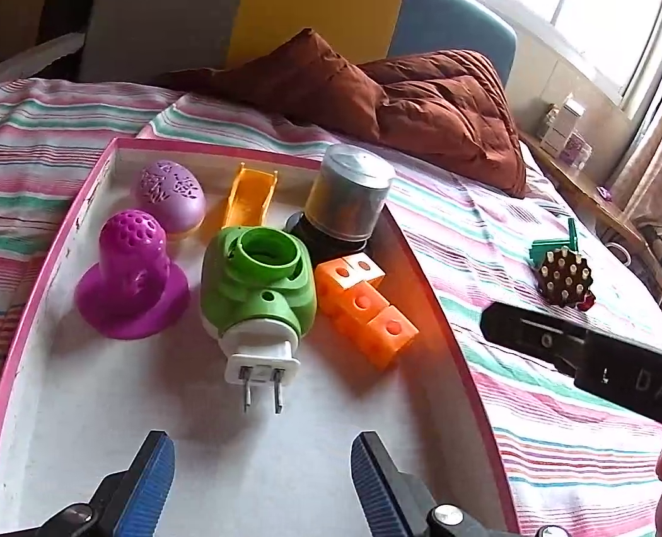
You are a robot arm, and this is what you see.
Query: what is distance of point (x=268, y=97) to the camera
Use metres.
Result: approximately 0.408 metres
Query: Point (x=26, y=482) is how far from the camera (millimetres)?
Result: approximately 89 millimetres
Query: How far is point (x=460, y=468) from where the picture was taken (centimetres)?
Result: approximately 15.2 centimetres
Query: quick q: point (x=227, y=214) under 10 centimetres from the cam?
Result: no
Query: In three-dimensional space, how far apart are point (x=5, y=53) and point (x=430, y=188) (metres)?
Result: approximately 1.441 metres
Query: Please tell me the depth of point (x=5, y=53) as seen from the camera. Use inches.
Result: approximately 33.0 inches
